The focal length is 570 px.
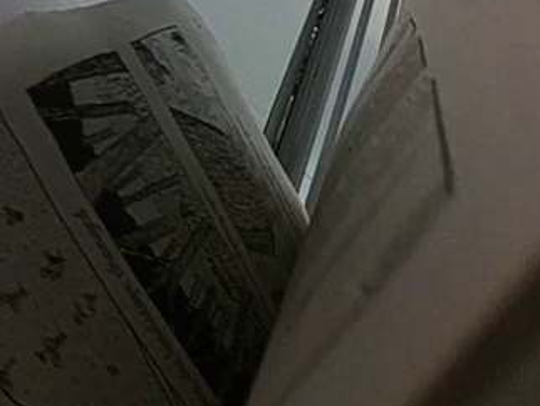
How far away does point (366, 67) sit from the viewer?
40.2 cm

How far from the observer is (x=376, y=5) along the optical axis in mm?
417

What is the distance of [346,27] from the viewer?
388mm

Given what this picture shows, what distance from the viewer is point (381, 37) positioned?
0.419 meters
